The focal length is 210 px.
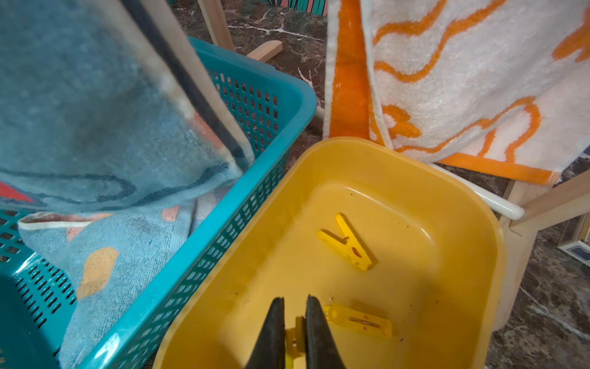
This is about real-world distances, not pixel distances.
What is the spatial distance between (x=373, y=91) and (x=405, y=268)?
0.507 feet

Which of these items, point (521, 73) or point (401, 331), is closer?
point (521, 73)

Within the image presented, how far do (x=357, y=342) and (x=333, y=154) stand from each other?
15.8cm

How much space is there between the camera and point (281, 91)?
0.19 m

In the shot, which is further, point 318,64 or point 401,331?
point 318,64

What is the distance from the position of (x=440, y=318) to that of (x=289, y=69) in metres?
0.38

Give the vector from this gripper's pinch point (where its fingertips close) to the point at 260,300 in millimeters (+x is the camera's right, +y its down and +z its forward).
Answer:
(-30, 46, 98)

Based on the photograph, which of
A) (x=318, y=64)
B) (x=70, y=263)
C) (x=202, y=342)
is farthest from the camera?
(x=318, y=64)

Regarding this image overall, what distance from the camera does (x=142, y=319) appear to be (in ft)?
0.34

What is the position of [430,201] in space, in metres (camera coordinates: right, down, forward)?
(0.126, 0.010, 0.188)

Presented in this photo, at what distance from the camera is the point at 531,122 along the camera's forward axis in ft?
0.63

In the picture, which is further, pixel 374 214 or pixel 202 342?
pixel 374 214

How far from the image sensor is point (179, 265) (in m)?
0.11

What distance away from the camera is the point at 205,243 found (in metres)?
0.12

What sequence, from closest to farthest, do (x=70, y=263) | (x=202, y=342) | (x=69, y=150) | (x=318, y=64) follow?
(x=69, y=150), (x=202, y=342), (x=70, y=263), (x=318, y=64)

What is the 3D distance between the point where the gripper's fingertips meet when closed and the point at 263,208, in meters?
0.08

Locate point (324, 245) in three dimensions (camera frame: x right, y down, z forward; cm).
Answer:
(3.3, 5.4, 21.3)

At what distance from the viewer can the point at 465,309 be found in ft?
0.45

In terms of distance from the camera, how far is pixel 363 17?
0.10 meters

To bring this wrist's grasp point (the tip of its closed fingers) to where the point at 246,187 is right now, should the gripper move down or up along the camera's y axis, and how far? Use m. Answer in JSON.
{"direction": "up", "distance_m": 0.052}

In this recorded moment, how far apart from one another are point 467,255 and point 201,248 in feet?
0.64

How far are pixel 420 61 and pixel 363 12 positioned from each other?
0.04 meters

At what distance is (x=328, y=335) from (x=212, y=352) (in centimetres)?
15.2

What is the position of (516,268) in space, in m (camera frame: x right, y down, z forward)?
(0.200, 0.065, 0.183)

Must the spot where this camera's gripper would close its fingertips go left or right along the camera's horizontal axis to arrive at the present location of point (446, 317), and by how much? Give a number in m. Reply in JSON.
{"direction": "right", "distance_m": 0.113}

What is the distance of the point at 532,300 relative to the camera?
0.594ft

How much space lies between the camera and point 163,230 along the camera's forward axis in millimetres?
181
